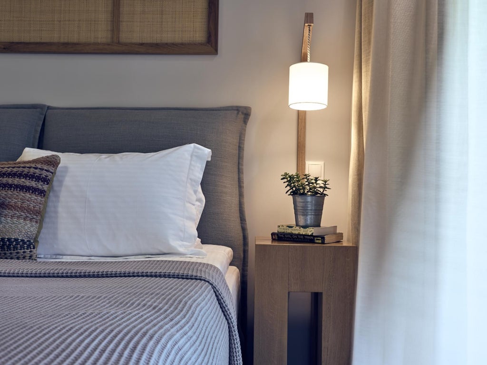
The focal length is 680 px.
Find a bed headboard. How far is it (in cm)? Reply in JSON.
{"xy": [168, 137], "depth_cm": 266.2}
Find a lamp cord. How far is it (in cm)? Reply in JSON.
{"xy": [309, 41], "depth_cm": 258.2}
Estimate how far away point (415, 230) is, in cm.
187.9
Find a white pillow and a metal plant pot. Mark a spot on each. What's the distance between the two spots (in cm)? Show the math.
White pillow: at (123, 204), depth ≈ 228.6 cm
Metal plant pot: at (308, 209), depth ≈ 245.6 cm
Offset in the image plane ≈ 63.8 cm
Depth offset = 245.6 - 228.6 = 17.0 cm
Distance = √(offset in the image plane² + depth offset²) = √(63.8² + 17.0²) = 66.0 cm
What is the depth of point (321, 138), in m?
2.78
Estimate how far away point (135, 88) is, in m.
2.85
